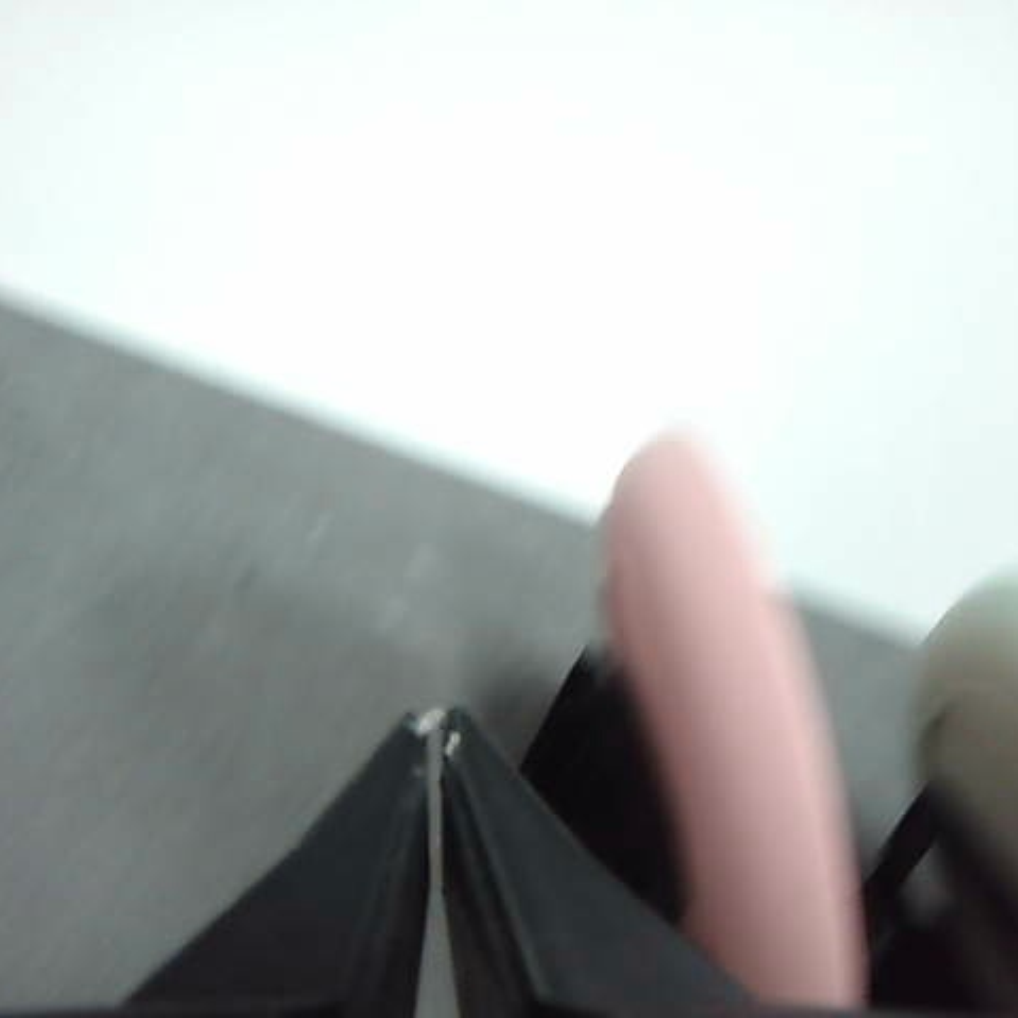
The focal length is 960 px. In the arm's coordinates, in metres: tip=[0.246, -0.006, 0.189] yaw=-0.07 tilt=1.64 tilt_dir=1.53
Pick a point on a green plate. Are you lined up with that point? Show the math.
Green plate: at (1012, 743)
Where the gripper would land if lowered straight down: below the picture
Error right in the picture ≈ 0.208 m
Error up in the picture ≈ 0.171 m
Picture right, in the arm's axes = (cos(yaw), sin(yaw)) = (cos(-0.07), sin(-0.07)) = (0.998, -0.070)
Picture up, in the arm's axes = (-sin(yaw), cos(yaw)) = (0.070, 0.998)
Move = error right × picture right + error up × picture up = 0.208 × (0.998, -0.070) + 0.171 × (0.070, 0.998) = (0.220, 0.156) m
Goal = tip + move = (0.246, -0.006) + (0.220, 0.156) = (0.466, 0.150) m
Distance to move = √(0.220² + 0.156²) = 0.270 m
Lined up (within 0.02 m)? 0.270 ≥ 0.02, so no
